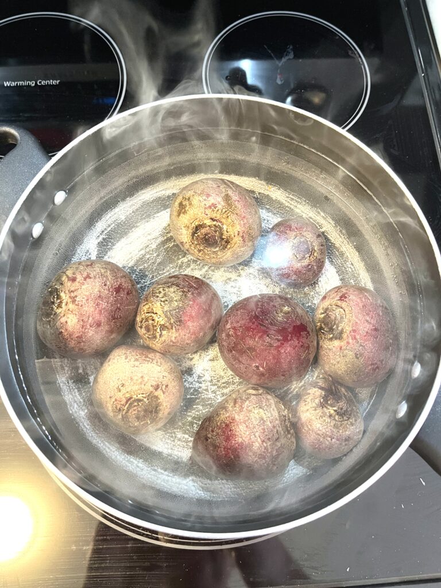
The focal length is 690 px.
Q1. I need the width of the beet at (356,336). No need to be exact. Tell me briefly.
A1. 7 centimetres, roughly.

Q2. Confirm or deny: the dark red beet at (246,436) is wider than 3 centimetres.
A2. Yes.

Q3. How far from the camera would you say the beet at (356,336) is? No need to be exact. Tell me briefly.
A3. Somewhere near 46 centimetres.

